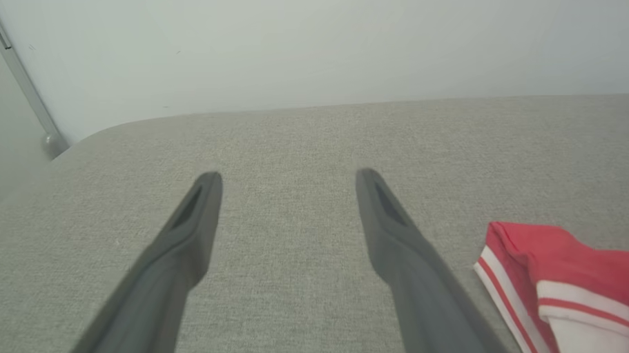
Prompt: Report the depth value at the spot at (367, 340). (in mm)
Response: Approximately 193 millimeters.

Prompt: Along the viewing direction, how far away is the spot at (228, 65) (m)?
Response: It's roughly 0.621 meters from the lens.

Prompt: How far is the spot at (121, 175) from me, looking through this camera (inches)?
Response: Around 13.9 inches.

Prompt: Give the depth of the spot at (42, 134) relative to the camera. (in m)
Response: That's 0.718 meters.

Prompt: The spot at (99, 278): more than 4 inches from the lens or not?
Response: Yes

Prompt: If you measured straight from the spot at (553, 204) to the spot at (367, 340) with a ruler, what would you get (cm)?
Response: Roughly 17.8 centimeters in a straight line.

